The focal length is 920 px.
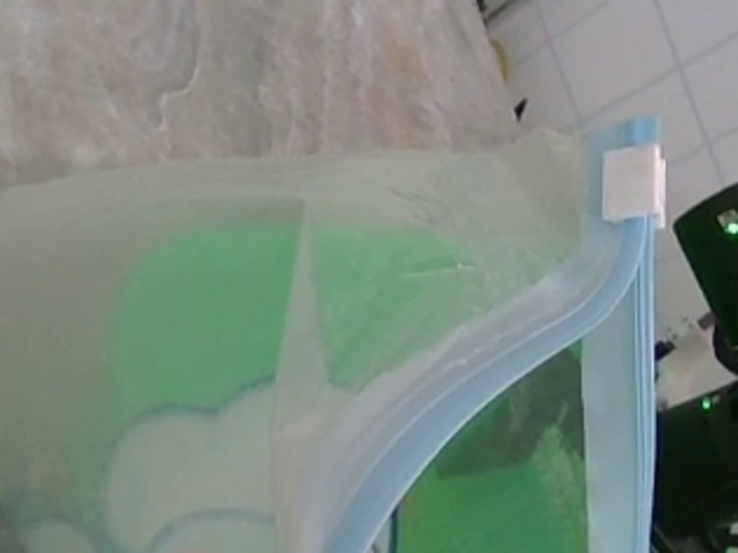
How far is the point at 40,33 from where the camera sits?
43.6cm

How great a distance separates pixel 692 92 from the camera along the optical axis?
79.3 cm

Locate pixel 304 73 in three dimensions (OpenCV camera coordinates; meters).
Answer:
(-0.041, -0.125, 0.589)

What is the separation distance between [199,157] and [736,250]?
0.857 ft

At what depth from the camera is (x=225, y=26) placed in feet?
1.800

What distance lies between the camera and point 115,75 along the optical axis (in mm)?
461

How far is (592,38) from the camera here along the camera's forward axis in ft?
2.808

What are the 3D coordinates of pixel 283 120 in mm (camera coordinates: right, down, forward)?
(-51, -91, 551)

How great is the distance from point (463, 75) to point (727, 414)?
0.452 m

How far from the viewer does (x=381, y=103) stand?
646mm

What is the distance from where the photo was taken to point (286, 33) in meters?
0.592

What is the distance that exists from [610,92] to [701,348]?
427mm

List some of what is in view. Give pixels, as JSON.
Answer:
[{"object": "light-blue zipper", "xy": [479, 402]}, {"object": "white slider", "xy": [631, 180]}]

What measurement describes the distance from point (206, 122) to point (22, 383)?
24.2cm

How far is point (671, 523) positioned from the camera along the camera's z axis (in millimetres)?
385
